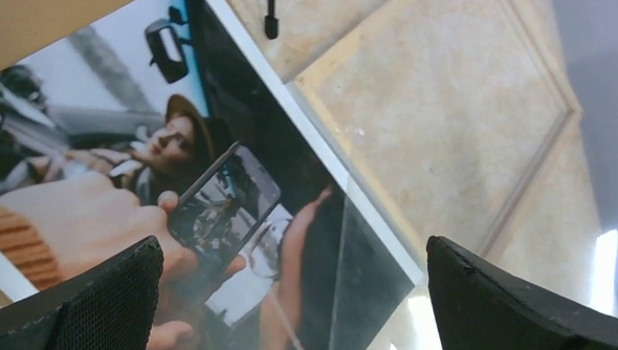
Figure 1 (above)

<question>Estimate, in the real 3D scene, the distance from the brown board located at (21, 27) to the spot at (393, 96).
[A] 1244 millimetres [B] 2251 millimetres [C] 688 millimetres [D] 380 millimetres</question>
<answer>D</answer>
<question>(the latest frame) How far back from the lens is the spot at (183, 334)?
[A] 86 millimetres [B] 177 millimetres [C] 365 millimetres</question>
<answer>C</answer>
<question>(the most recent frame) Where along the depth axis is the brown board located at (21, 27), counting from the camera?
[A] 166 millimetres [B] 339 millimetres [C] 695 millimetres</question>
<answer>B</answer>
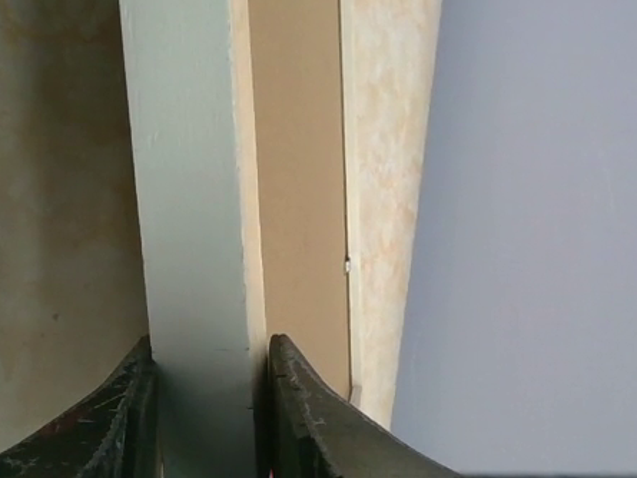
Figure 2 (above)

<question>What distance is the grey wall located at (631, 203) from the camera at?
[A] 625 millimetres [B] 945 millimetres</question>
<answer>A</answer>
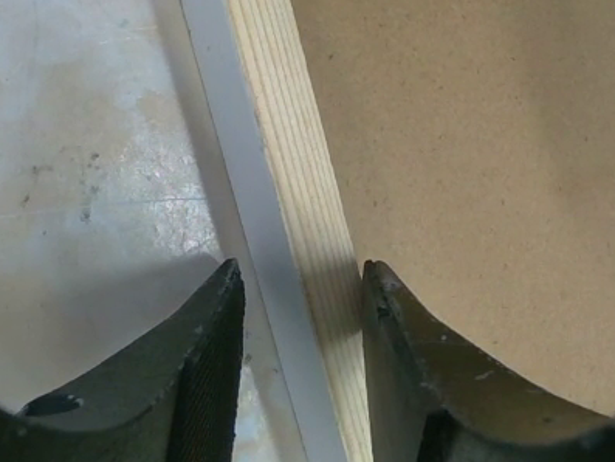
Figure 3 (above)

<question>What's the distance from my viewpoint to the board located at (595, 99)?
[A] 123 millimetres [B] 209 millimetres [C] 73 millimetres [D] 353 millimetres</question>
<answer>B</answer>
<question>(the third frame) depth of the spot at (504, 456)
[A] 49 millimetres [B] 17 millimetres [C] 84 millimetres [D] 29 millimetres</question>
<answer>A</answer>
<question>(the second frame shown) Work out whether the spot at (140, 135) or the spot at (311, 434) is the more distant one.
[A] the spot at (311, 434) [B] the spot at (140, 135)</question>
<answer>B</answer>
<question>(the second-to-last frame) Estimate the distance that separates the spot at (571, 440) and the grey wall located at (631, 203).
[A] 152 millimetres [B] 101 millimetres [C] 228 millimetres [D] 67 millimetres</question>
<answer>C</answer>
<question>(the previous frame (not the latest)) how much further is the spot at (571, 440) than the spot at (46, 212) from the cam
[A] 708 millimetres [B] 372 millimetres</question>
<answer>B</answer>
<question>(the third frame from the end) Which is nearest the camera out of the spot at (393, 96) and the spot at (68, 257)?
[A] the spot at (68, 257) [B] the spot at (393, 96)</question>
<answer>A</answer>
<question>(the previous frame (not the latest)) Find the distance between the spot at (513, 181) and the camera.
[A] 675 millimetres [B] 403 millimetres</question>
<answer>A</answer>
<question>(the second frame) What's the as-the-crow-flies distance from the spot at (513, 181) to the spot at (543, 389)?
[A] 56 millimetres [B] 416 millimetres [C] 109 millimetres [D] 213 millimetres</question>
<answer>D</answer>
